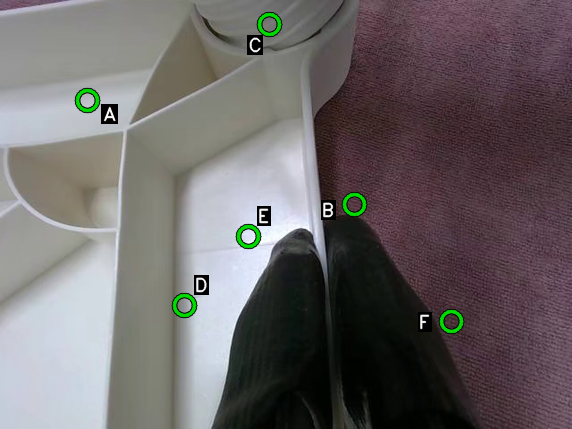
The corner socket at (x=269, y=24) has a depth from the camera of 11 cm.
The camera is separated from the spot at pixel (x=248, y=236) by 13 cm.
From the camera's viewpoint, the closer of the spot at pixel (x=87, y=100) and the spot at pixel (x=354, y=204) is the spot at pixel (x=354, y=204).
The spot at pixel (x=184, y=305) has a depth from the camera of 13 cm.
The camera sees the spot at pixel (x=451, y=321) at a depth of 12 cm.
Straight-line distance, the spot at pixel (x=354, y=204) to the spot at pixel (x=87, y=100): 14 cm.
